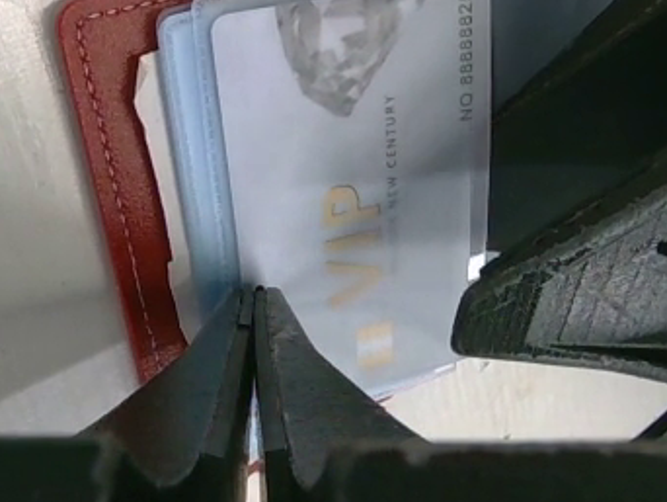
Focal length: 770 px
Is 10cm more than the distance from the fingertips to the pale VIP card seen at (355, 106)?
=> Yes
